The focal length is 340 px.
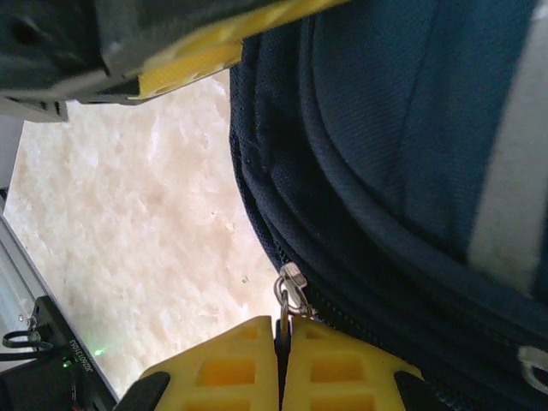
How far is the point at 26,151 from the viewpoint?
418 millimetres

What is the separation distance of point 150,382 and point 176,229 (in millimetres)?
214

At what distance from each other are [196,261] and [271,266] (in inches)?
2.68

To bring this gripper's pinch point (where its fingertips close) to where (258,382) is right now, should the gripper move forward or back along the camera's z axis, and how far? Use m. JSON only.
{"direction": "back", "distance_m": 0.032}

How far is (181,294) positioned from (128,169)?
12.2 cm

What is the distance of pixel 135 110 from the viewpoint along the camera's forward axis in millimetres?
291

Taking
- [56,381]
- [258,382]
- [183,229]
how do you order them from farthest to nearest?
[56,381], [183,229], [258,382]

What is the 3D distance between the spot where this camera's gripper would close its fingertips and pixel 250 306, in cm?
13.9

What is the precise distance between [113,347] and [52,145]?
0.769 feet

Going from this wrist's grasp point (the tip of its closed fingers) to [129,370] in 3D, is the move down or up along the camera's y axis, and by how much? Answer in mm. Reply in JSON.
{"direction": "down", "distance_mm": 113}

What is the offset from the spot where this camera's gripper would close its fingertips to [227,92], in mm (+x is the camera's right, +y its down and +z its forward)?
(-33, -116, 140)

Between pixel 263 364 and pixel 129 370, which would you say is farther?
pixel 129 370

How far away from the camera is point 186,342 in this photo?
26.4 centimetres

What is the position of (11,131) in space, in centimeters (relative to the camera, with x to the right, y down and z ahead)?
(-35.4, -10.5, 44.9)

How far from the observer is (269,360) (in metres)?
0.068

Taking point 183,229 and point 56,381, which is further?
point 56,381

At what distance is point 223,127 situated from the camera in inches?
9.32

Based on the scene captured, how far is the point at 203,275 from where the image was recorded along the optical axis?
252mm

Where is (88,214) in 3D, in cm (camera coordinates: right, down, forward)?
(-18.8, 0.5, 33.9)

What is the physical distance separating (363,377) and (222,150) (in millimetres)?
196

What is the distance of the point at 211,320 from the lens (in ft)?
0.815

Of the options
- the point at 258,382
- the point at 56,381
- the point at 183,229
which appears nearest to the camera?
the point at 258,382

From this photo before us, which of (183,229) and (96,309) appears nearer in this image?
(183,229)

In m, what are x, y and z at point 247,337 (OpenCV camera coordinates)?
(-0.006, 0.030, 0.078)

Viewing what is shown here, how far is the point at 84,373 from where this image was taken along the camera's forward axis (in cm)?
34.0

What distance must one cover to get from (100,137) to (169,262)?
0.148 metres

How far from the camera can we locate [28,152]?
0.415m
